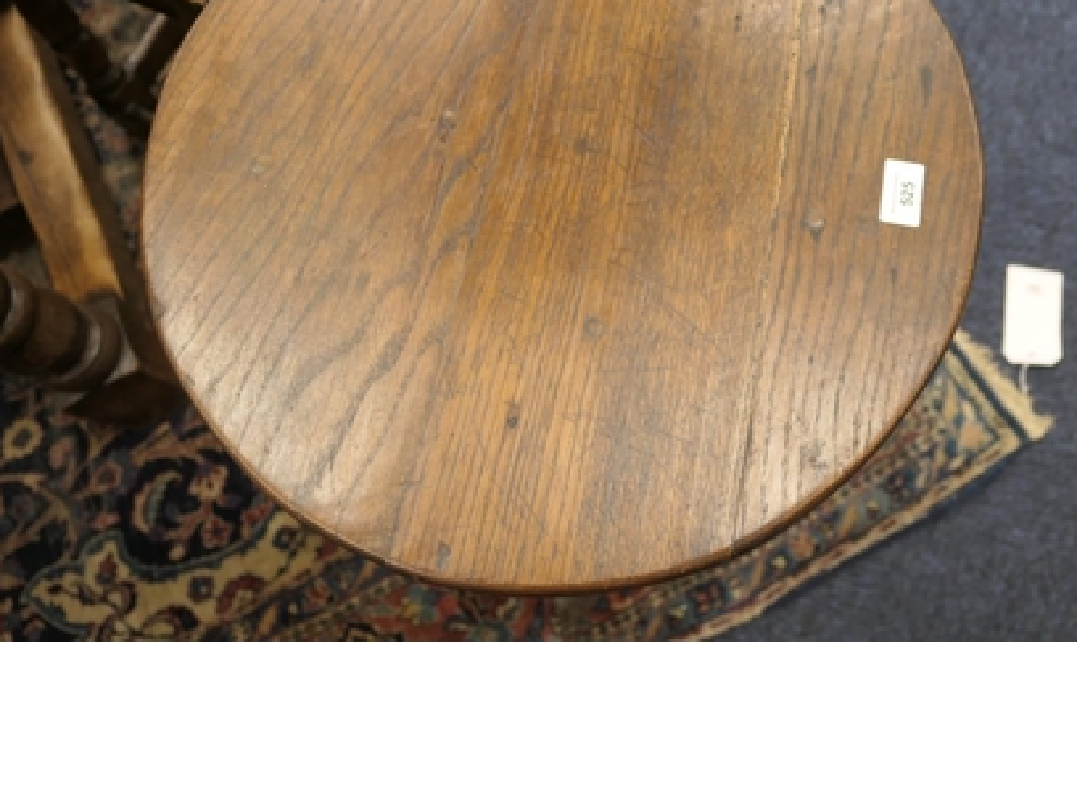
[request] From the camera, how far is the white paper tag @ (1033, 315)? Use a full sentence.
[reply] Along the camera's viewing axis, the white paper tag @ (1033, 315) is 47.9 in out.
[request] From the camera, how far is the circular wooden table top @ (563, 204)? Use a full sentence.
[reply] Along the camera's viewing axis, the circular wooden table top @ (563, 204) is 34.8 in out.
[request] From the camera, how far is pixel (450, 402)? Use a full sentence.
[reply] Along the camera's viewing axis, pixel (450, 402) is 33.3 in out.
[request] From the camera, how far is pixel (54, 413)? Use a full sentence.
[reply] Along the camera's viewing axis, pixel (54, 413) is 49.6 in out.
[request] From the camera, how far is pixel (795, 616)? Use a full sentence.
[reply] Along the camera's viewing axis, pixel (795, 616) is 45.6 in out.
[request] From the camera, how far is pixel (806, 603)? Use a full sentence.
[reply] Along the camera's viewing axis, pixel (806, 603) is 45.7 in out.
